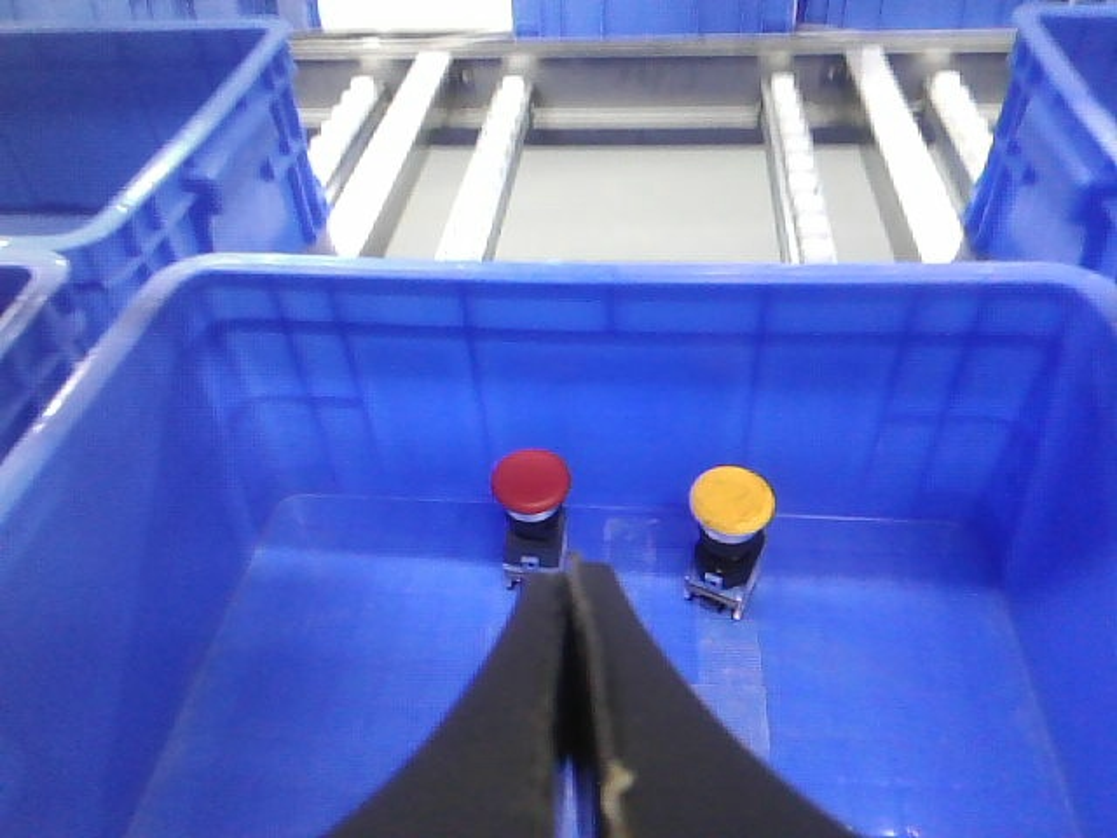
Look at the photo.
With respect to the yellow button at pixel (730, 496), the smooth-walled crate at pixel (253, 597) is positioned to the left in the frame.
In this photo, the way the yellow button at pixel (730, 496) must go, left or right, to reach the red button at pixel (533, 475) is left.
